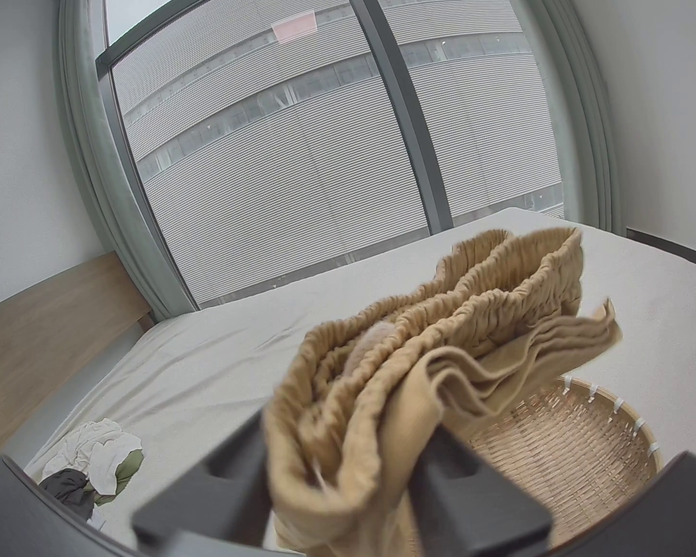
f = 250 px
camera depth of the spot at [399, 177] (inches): 42.9
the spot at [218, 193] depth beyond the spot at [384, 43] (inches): 12.6
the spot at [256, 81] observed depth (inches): 35.3
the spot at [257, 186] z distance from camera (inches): 42.5
